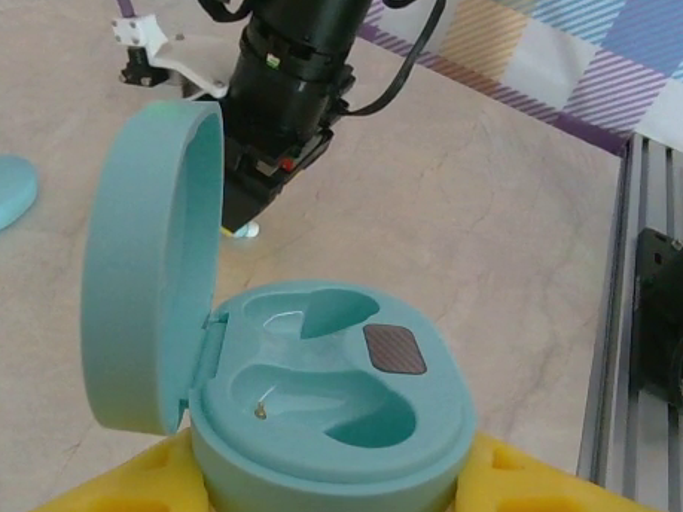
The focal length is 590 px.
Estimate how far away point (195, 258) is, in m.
0.100
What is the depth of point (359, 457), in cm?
6.5
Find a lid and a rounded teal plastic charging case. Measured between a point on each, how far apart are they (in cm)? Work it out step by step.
Lid: pixel (151, 259), depth ≈ 5.9 cm
Rounded teal plastic charging case: pixel (323, 390), depth ≈ 8.3 cm
Gap across the image ≈ 2.6 cm
Depth gap = 8.3 − 5.9 = 2.4 cm
Distance = √(gap across the image² + depth gap²) = √(2.6² + 2.4²) = 3.5 cm
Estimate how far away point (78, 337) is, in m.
0.339
